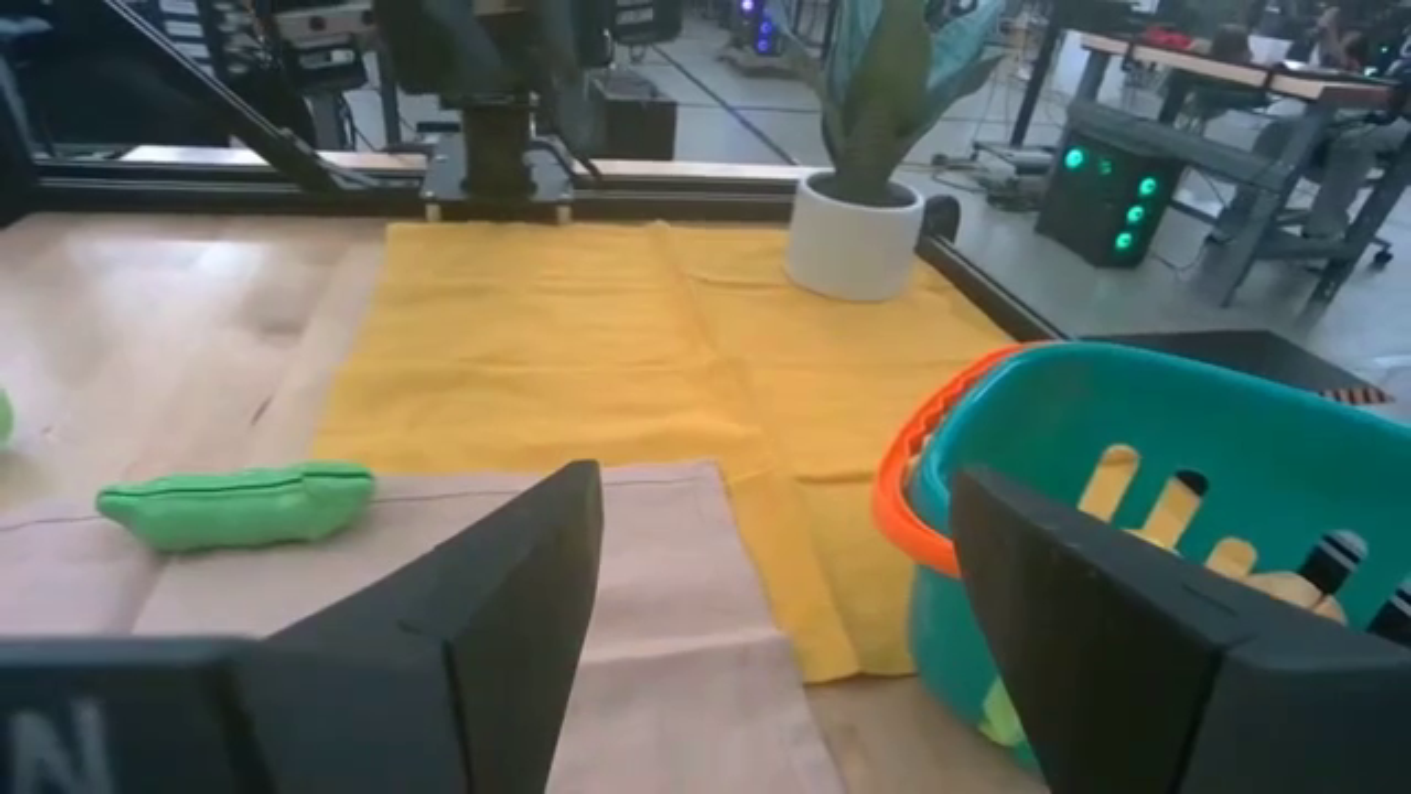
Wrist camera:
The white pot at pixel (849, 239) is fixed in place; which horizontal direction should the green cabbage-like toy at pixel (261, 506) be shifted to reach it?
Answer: Right.
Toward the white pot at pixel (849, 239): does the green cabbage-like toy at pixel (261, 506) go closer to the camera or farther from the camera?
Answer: Farther.
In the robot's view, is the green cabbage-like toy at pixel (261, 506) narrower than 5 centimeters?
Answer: Yes.
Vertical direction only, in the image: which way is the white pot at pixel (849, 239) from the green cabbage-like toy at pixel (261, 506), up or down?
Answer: Up.
